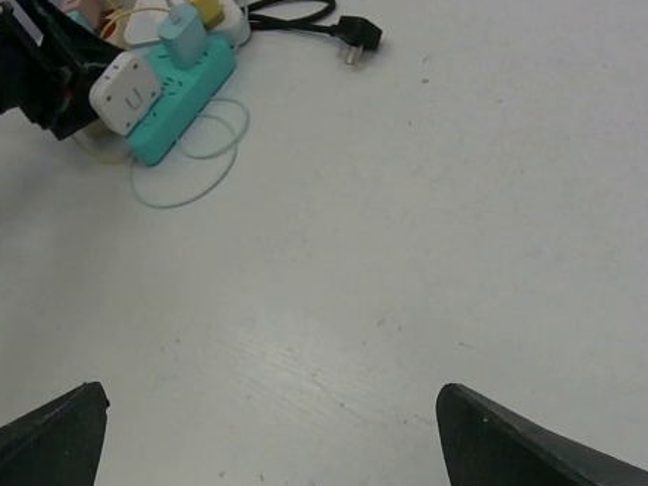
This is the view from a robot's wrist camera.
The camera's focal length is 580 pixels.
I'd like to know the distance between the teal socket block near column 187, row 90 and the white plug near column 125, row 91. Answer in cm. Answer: Approx. 6.1 cm.
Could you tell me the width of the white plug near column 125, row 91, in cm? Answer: Approx. 6.8 cm.
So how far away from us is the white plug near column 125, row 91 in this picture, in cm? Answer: Approx. 53.8 cm.
